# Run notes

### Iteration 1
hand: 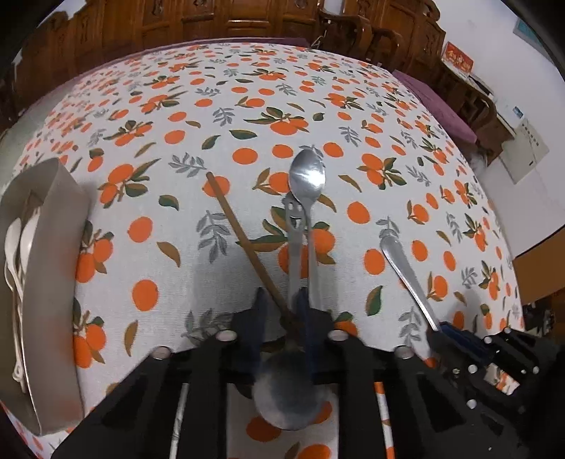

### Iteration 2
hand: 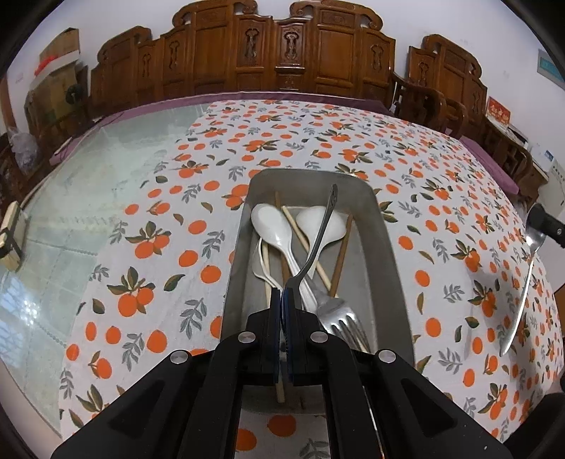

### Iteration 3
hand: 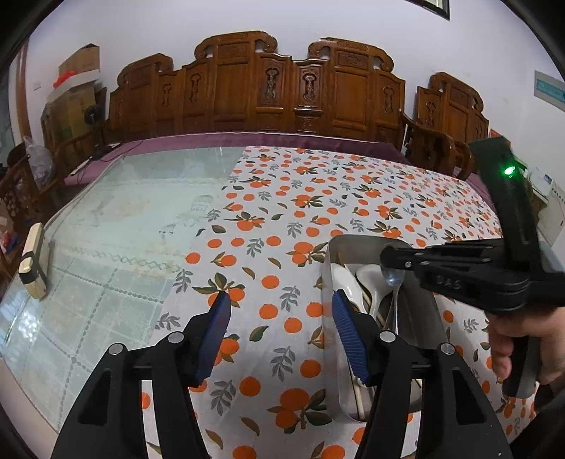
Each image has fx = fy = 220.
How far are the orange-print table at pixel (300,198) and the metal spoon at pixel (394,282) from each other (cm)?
26.3

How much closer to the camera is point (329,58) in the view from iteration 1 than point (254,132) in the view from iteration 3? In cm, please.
75.5

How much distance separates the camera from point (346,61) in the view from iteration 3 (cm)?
91.4

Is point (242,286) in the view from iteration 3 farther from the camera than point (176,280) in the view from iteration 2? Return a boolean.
True

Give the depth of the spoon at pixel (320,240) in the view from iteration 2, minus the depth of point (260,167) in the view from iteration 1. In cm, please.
2.8

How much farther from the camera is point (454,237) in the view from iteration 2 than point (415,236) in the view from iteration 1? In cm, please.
6.8

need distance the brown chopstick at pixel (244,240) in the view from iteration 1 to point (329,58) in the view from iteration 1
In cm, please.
49.1

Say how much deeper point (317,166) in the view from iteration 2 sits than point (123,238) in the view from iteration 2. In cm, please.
9.5

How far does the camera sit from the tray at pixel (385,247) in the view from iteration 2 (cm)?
17.0

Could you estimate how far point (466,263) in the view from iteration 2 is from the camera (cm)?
21.4

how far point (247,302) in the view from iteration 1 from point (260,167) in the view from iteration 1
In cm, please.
11.0

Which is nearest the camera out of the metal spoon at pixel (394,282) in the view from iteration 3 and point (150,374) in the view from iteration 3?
point (150,374) in the view from iteration 3

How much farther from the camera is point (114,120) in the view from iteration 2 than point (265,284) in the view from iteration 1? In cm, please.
75.7

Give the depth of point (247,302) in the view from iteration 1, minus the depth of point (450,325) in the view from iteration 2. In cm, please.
-3.7

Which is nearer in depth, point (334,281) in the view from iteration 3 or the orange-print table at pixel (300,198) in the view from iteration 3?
point (334,281) in the view from iteration 3

